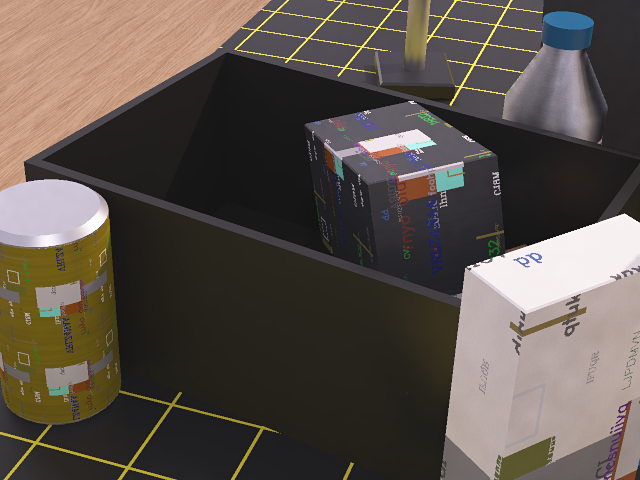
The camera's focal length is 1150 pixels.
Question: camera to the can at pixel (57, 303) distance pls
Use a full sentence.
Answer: Looking through the camera, the can at pixel (57, 303) is about 23.2 in away.

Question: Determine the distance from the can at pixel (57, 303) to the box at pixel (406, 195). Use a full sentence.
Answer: The box at pixel (406, 195) lies at a distance from the can at pixel (57, 303) of about 7.3 in.

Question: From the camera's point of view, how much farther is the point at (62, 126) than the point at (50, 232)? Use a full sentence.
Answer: How much farther the point at (62, 126) is than the point at (50, 232) from the camera: 89.1 in.

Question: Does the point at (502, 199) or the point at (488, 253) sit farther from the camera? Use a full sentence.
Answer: Out of the point at (502, 199) and the point at (488, 253), the one further from the camera is the point at (502, 199).

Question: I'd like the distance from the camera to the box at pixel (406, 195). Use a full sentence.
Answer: The distance between the lens and the box at pixel (406, 195) is 23.0 in.

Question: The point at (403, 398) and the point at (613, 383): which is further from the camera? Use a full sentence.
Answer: Measured from the camera, the farther of the point at (403, 398) and the point at (613, 383) is the point at (403, 398).

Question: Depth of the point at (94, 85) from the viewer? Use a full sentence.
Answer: From where the picture was taken, the point at (94, 85) is about 119.9 in away.

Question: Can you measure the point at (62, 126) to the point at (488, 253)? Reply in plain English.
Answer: Straight-line distance, the point at (62, 126) to the point at (488, 253): 92.9 in.

